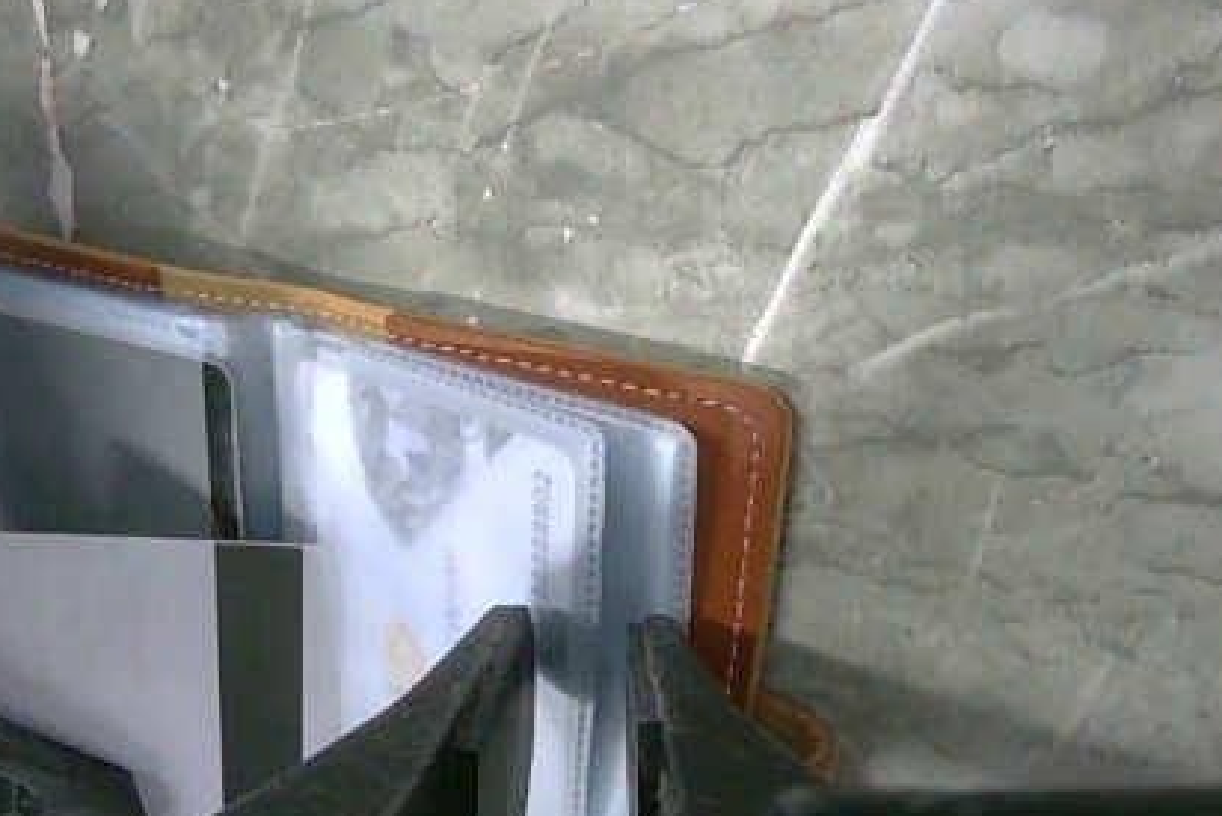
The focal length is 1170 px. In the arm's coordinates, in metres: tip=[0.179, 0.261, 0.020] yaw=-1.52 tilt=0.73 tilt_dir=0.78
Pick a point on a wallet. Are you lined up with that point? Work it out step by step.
Wallet: pixel (137, 399)
Spot straight below the gripper: (605, 624)
Offset right in the image ≈ -0.079 m
Offset up in the image ≈ 0.020 m
Image right, in the arm's axes = (cos(yaw), sin(yaw)) = (cos(-1.52), sin(-1.52)) = (0.051, -0.999)
Image up, in the arm's axes = (-sin(yaw), cos(yaw)) = (0.999, 0.051)
Move = offset right · image right + offset up · image up = -0.079 · (0.051, -0.999) + 0.020 · (0.999, 0.051) = (0.016, 0.080) m
New position = tip + move = (0.179, 0.261) + (0.016, 0.080) = (0.195, 0.341) m
Distance to move = √(0.016² + 0.080²) = 0.082 m
Lined up (within 0.02 m)? 0.082 ≥ 0.02, so no
